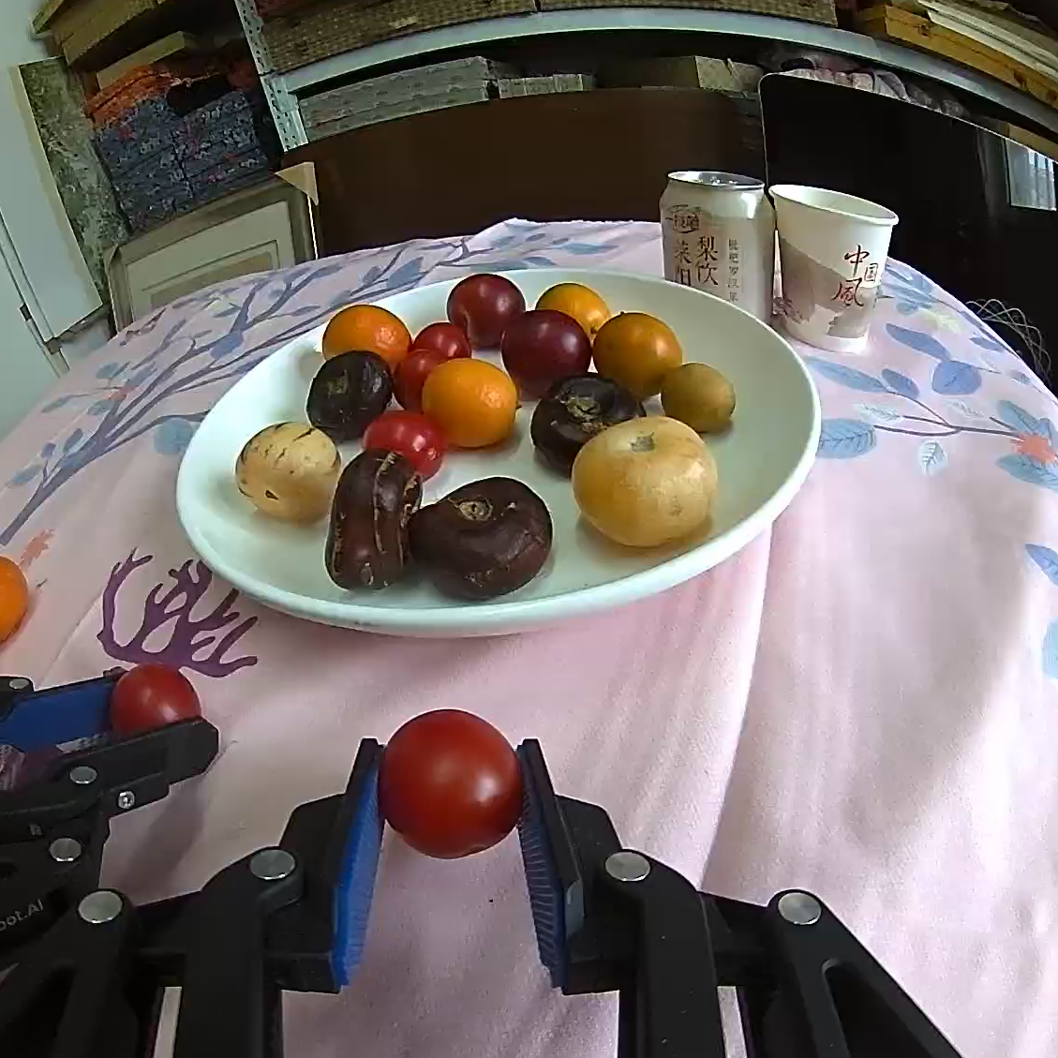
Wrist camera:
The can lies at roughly 8.4 inches from the camera.
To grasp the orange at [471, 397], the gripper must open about 1.4 inches.
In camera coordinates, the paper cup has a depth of 7.3 inches.
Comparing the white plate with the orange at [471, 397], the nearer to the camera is the white plate.
